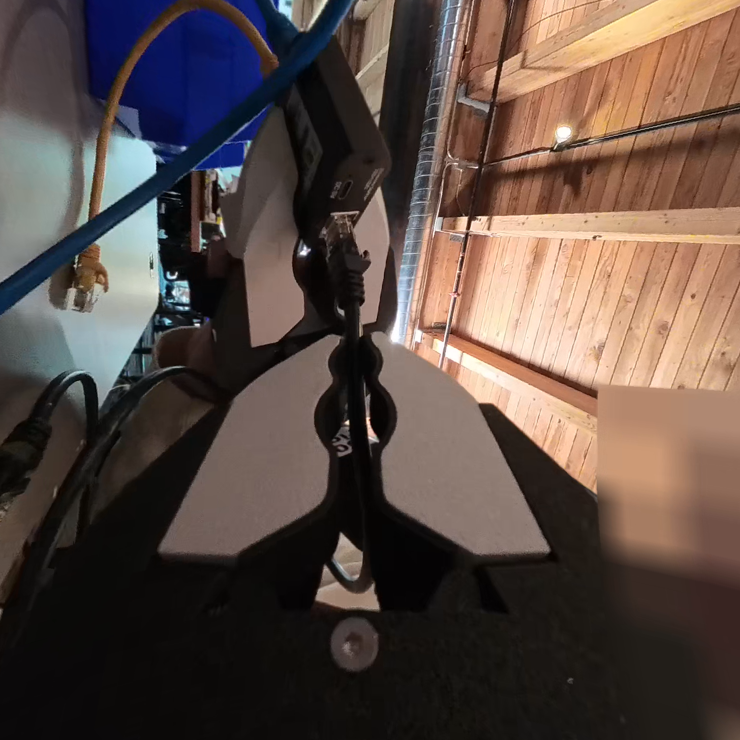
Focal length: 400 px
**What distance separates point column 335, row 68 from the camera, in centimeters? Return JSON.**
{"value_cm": 13.5}

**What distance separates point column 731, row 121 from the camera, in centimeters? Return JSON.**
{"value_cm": 227.7}

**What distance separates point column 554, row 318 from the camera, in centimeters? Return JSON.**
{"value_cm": 335.3}

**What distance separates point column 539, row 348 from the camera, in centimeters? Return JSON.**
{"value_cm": 350.2}

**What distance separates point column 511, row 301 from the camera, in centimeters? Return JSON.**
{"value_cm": 381.5}

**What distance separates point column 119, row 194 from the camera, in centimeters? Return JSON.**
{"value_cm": 30.8}

